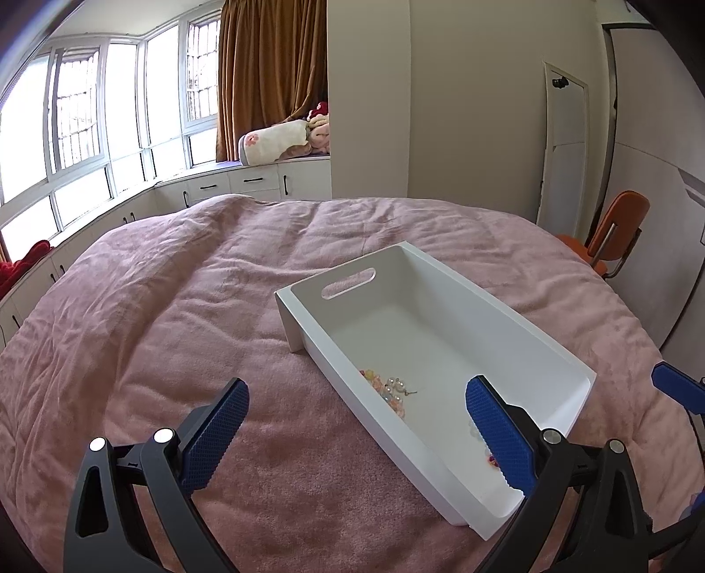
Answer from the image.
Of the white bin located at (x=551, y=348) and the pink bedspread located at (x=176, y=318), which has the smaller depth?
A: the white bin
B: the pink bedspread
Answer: A: the white bin
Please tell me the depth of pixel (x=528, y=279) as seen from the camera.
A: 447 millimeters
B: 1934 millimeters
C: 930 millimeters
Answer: A: 447 millimeters
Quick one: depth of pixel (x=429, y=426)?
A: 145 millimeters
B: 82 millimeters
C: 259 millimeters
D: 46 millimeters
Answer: C: 259 millimeters
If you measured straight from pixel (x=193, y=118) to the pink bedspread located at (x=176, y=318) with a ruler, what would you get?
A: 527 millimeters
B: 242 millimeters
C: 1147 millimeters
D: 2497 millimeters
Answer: D: 2497 millimeters
